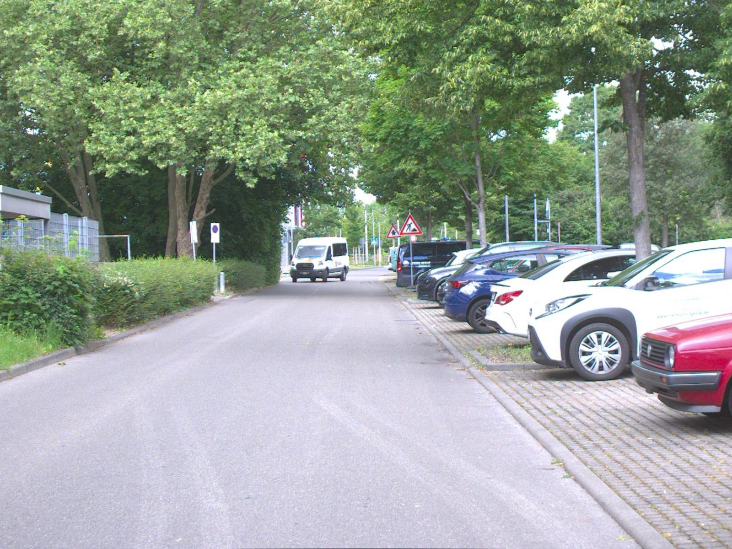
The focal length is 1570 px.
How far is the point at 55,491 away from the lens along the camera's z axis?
10214mm

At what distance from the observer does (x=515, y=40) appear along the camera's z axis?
19.4 m

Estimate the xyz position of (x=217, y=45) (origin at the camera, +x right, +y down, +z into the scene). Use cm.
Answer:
(-516, -794, 5468)

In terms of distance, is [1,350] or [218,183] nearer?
[1,350]

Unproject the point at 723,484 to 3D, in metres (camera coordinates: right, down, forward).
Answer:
(2.27, 1.33, 9.97)

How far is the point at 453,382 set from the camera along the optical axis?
18.8 meters

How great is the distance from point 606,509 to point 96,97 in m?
46.6

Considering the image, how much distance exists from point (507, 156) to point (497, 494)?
1458 inches

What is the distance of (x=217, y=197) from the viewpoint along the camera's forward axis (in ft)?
198

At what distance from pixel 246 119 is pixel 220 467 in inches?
1664

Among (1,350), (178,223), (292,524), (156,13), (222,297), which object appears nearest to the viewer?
(292,524)

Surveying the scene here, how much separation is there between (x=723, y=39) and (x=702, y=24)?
467mm

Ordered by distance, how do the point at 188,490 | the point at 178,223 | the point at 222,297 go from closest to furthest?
the point at 188,490, the point at 222,297, the point at 178,223

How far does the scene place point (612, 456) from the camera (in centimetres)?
1152

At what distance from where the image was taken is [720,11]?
2038cm

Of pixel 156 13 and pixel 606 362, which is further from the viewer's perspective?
pixel 156 13

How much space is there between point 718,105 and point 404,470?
1031 cm

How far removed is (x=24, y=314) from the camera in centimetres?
2306

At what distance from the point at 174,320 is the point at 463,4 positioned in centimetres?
1602

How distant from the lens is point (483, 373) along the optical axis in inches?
795

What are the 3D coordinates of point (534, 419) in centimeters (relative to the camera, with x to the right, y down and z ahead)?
(154, 132, 1436)

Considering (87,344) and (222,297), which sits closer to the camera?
(87,344)

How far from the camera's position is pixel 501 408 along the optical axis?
1566 cm
